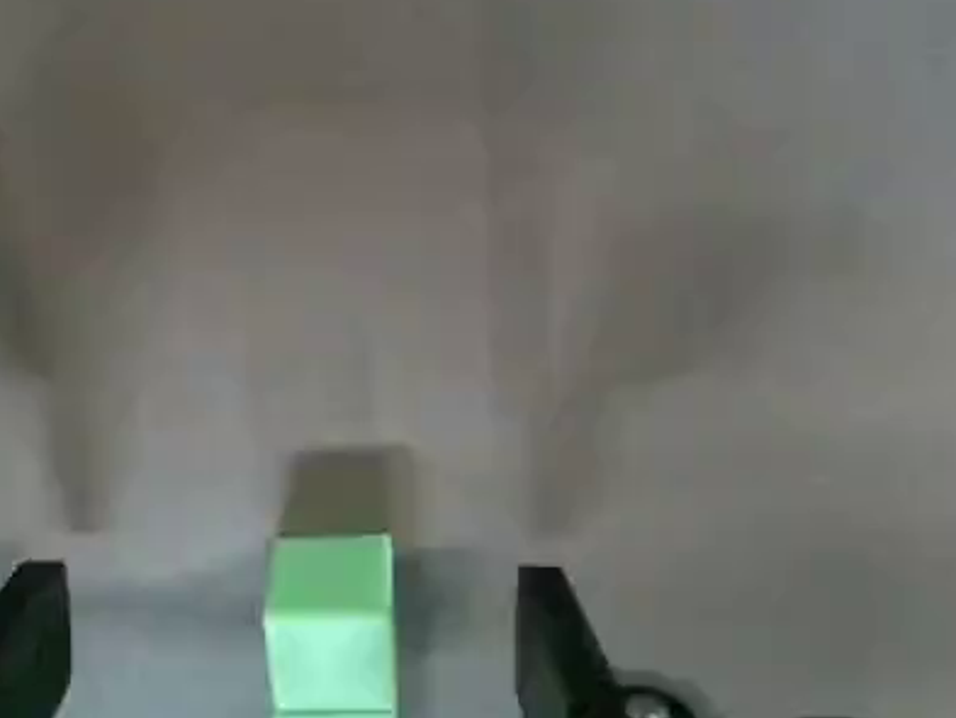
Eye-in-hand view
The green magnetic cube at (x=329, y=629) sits 0.7 inches from the gripper's fingertips.
